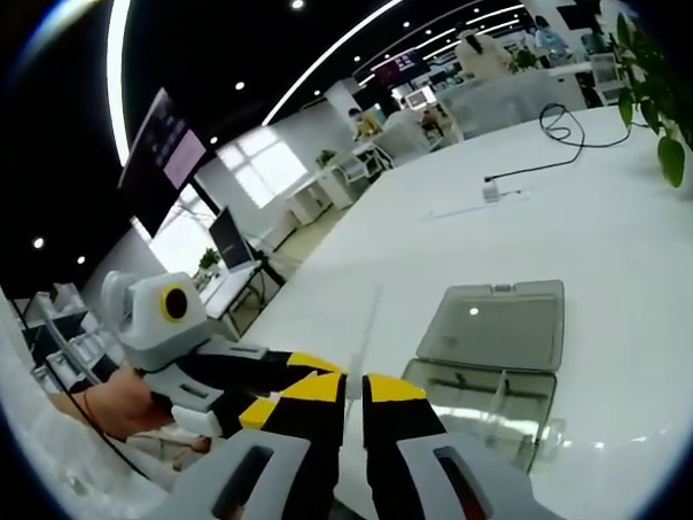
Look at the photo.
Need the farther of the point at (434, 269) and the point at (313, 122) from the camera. the point at (313, 122)
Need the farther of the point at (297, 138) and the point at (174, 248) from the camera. the point at (297, 138)
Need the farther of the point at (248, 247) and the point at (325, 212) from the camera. the point at (325, 212)
